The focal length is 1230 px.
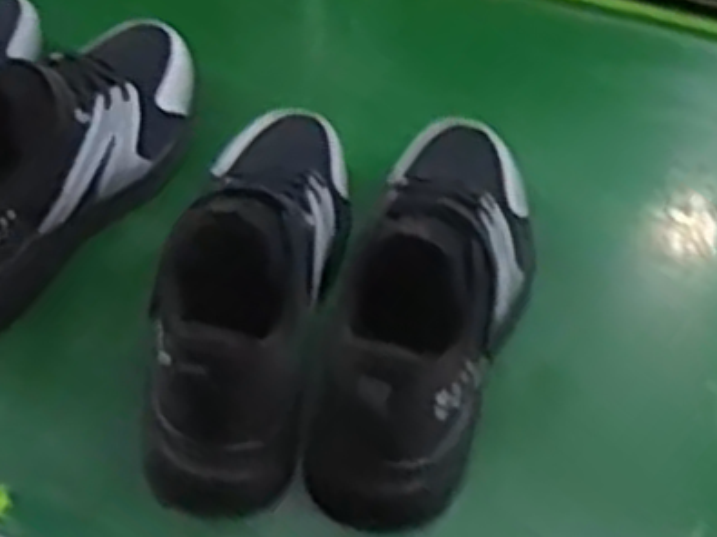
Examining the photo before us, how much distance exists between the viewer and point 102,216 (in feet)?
2.439

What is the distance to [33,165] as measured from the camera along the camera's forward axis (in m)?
0.667

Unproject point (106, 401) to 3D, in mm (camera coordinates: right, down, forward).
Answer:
(-144, 75, 688)

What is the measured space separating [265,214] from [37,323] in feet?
0.665

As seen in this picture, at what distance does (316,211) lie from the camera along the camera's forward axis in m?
0.670

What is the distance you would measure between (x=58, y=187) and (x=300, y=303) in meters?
0.178

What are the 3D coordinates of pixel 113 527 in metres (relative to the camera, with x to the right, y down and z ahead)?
(-0.127, 0.132, 0.627)

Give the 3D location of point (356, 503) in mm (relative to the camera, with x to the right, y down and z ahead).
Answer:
(-2, 117, 622)

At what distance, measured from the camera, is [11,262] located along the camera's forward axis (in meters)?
0.687

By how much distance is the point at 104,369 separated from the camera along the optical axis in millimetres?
709

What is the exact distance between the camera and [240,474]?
62.3cm

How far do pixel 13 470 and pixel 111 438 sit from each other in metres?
0.055

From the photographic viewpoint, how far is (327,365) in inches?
24.01

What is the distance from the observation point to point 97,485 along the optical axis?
0.646m

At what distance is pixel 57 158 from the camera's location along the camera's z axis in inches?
26.83
